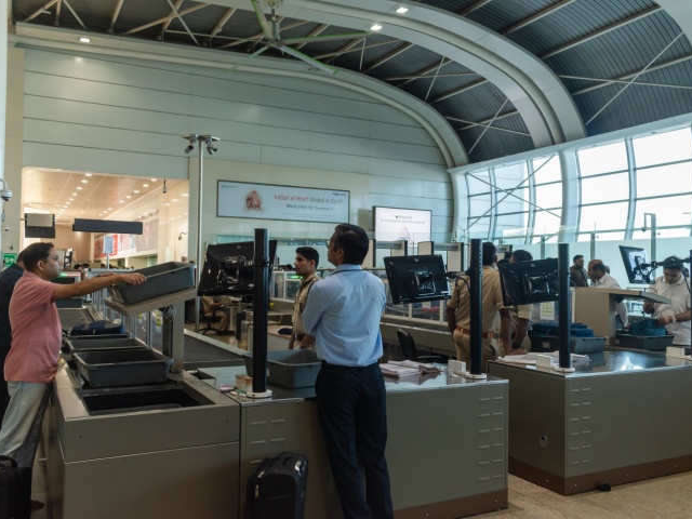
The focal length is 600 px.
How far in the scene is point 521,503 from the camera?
3374 millimetres

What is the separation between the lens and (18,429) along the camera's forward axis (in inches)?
121

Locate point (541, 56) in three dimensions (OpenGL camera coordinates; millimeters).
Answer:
(4406, 4575, -13470)

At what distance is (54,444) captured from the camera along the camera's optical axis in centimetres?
283

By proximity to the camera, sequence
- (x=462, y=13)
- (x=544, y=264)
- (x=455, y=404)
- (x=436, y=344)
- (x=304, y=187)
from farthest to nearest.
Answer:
(x=304, y=187), (x=462, y=13), (x=436, y=344), (x=544, y=264), (x=455, y=404)

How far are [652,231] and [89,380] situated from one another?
777cm

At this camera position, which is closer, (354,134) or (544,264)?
(544,264)

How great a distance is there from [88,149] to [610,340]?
477 inches

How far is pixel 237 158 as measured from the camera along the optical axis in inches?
589

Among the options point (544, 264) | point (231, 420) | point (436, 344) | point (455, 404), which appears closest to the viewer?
point (231, 420)

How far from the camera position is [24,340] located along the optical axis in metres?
3.07

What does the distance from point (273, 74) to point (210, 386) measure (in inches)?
524

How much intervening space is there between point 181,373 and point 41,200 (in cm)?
2001

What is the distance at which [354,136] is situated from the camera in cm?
1656

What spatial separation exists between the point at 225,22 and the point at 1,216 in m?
7.30

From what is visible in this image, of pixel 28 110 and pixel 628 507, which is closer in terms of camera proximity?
pixel 628 507

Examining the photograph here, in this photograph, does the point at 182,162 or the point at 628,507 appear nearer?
the point at 628,507

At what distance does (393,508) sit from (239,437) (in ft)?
2.72

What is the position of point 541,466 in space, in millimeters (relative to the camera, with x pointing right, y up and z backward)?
(1200, -1273, -3670)

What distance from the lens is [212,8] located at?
1265 cm

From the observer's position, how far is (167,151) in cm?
1419

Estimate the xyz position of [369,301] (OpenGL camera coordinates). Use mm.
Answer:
(107, -189, -2738)

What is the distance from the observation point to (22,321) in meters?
3.05
